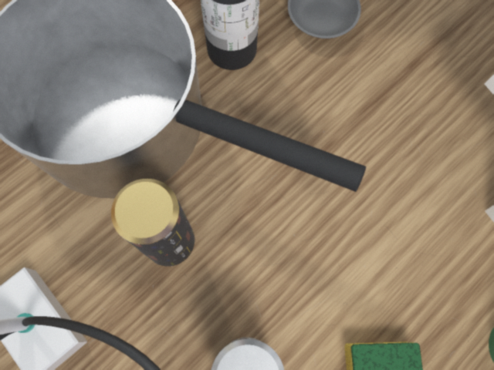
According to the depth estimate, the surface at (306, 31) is 54.4 cm from the camera.
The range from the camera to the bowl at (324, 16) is 56.9 cm.
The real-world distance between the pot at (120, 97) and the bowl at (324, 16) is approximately 26.5 cm.
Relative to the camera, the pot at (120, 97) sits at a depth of 53.4 cm.
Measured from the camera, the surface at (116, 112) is 52.8 cm away.
